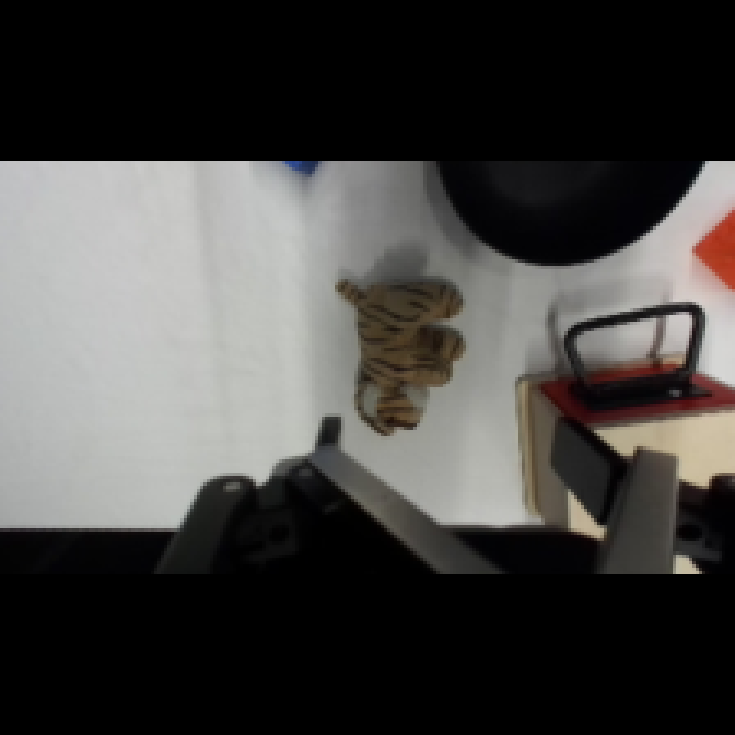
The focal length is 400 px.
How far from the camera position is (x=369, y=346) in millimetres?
319

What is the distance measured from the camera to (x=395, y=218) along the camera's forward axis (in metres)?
0.332

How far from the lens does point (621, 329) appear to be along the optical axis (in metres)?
0.355

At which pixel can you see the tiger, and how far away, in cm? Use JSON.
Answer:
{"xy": [405, 352], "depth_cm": 30.8}

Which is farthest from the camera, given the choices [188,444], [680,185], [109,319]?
[188,444]

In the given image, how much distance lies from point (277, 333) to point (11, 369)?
0.270 meters

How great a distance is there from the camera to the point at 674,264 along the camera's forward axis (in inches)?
13.21

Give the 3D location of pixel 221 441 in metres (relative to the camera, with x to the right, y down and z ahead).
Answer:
(-0.153, 0.072, 0.411)

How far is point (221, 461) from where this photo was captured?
0.419 m

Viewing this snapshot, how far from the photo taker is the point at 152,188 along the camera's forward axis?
33.0cm

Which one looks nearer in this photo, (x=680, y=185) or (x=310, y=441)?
(x=680, y=185)

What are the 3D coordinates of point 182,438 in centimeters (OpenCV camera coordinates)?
(-19.4, 6.8, 41.2)

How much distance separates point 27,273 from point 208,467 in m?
0.243

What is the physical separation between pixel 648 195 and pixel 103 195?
424 millimetres

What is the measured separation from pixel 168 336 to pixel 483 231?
293mm

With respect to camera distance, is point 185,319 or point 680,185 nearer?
point 680,185

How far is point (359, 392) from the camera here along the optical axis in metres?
0.344

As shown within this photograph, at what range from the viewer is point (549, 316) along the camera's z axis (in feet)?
1.165
